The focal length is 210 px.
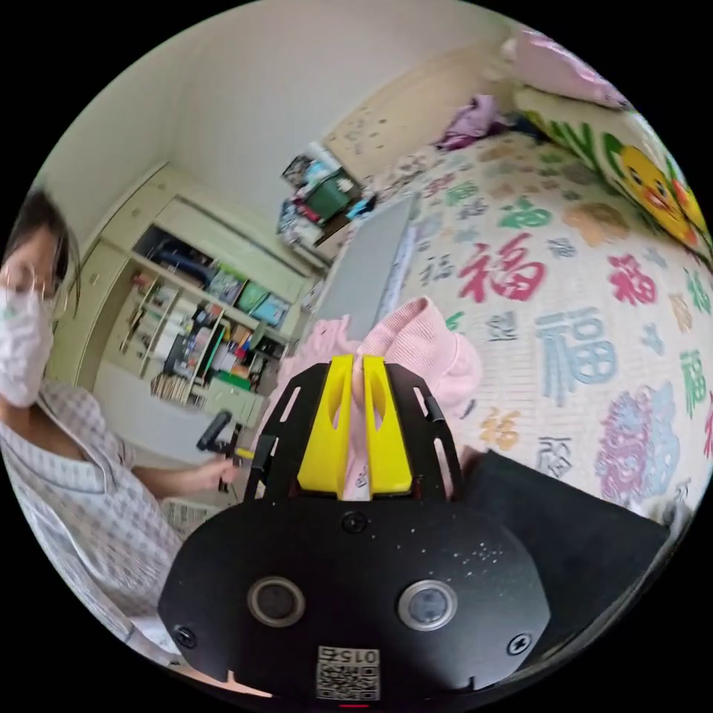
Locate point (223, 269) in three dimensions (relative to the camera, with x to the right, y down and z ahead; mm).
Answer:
(-1702, -1143, 2110)

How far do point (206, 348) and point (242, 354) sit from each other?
0.555m

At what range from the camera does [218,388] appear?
2.193 m

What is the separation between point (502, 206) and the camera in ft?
1.263

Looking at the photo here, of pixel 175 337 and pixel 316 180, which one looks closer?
pixel 316 180

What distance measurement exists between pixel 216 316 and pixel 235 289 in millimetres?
403

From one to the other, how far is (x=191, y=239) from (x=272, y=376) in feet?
6.732

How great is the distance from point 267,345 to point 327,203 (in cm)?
177.5

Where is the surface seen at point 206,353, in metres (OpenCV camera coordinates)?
(-1.878, -0.101, 2.130)

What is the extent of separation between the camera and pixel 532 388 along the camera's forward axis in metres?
0.222

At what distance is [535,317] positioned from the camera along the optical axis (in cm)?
25.3

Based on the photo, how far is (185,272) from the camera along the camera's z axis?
1.824 meters

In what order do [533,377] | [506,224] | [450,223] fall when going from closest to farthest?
1. [533,377]
2. [506,224]
3. [450,223]

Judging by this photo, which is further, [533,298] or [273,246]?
[273,246]

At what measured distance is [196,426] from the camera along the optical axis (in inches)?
91.90

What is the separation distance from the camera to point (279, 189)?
1.797 metres

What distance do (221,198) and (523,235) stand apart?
3.189m

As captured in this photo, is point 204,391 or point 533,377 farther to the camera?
point 204,391

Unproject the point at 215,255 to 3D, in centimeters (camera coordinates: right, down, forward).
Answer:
(-175.8, -127.6, 196.8)

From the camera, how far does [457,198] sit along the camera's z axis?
0.542 m

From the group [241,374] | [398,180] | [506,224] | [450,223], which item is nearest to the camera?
[506,224]

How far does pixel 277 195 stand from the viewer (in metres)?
1.883

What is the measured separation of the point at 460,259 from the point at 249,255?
2.683 meters
